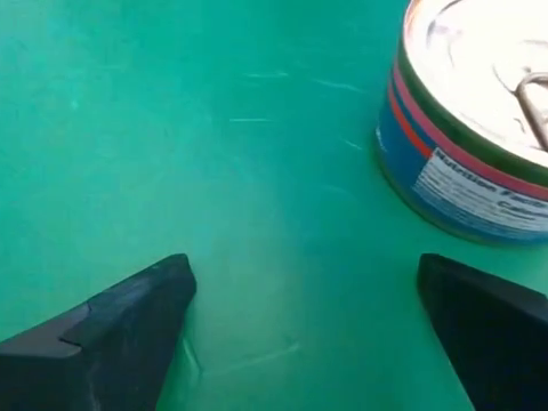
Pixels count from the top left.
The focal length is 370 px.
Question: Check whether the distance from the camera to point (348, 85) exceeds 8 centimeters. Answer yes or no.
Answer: yes

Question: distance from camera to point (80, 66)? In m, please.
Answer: Point (80, 66) sits about 0.143 meters away.

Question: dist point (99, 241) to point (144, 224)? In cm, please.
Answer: I'd say 1.4 centimeters.

